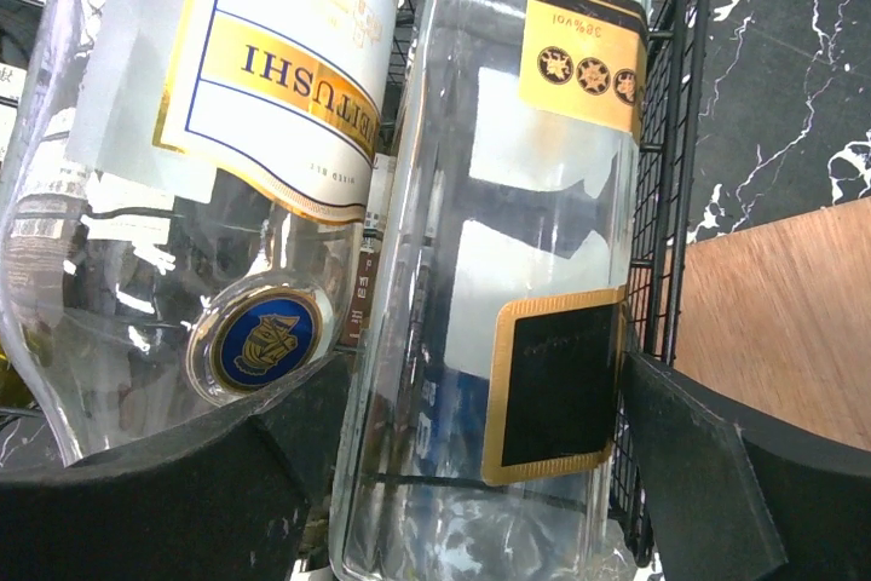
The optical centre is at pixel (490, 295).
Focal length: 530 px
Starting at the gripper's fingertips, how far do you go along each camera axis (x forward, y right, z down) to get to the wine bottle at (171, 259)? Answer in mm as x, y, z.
[-30, -72, -27]
